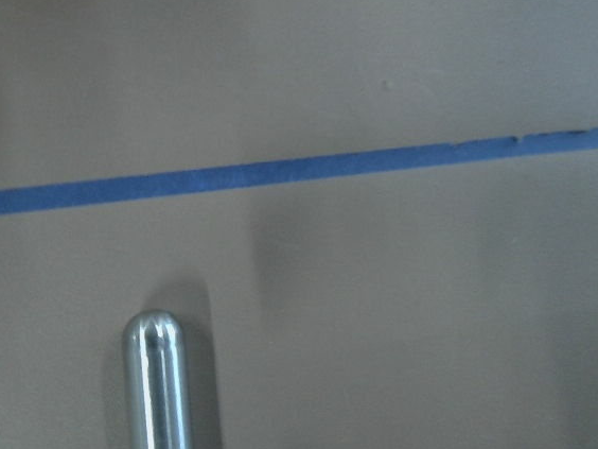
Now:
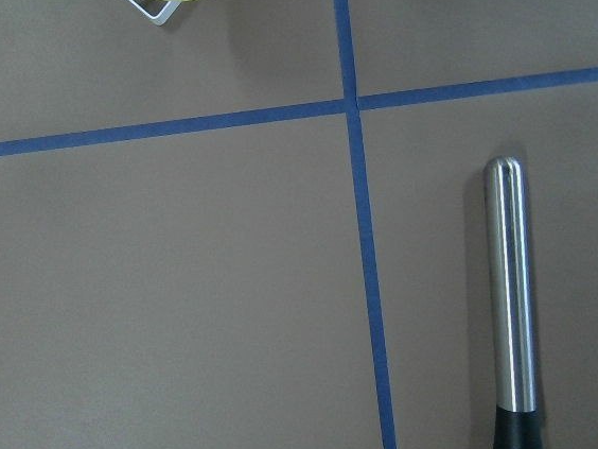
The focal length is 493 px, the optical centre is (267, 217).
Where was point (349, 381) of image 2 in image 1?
out of view
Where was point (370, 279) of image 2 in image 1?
out of view
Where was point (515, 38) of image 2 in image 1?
[185, 107]
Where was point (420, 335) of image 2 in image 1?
out of view
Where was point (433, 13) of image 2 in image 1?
[40, 58]
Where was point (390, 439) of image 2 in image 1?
out of view
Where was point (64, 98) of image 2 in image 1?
out of view
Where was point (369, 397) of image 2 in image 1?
out of view
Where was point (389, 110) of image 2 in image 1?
out of view
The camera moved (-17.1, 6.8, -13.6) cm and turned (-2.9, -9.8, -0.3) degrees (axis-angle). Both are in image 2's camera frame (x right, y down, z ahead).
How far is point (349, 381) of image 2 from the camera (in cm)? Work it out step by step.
Match in image 1: out of view, so can't triangulate
Depth: about 36.0 cm
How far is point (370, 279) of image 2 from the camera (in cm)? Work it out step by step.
Match in image 1: out of view, so can't triangulate
Depth: about 35.5 cm
